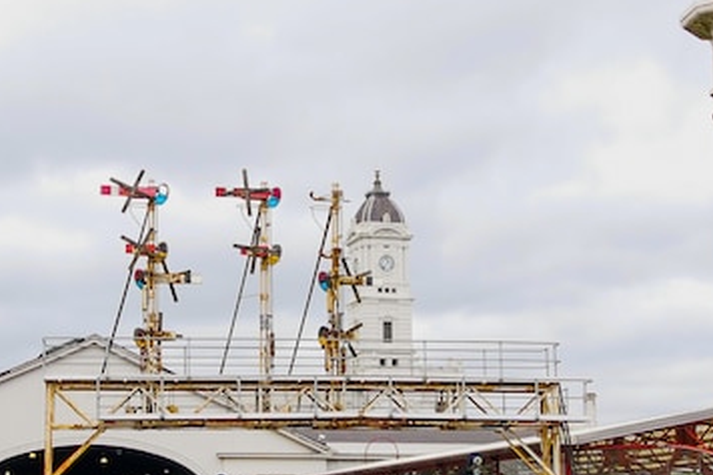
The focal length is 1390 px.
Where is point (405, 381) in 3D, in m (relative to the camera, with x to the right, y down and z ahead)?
(1.23, 3.64, 34.90)

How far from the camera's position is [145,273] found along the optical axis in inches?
2170

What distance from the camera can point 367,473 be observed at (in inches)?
1923

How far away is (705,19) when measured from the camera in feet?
14.4

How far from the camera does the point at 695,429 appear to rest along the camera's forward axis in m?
37.1

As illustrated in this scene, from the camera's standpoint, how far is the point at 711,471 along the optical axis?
4693cm

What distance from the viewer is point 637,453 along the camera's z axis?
43.4 meters

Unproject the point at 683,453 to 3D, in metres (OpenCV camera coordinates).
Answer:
(10.06, 6.66, 42.71)

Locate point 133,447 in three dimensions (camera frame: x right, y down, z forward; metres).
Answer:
(-9.59, 9.03, 58.98)

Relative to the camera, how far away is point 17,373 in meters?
58.9

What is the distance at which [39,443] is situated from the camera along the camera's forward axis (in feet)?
192

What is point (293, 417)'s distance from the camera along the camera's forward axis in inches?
1340

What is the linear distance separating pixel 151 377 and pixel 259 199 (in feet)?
77.7
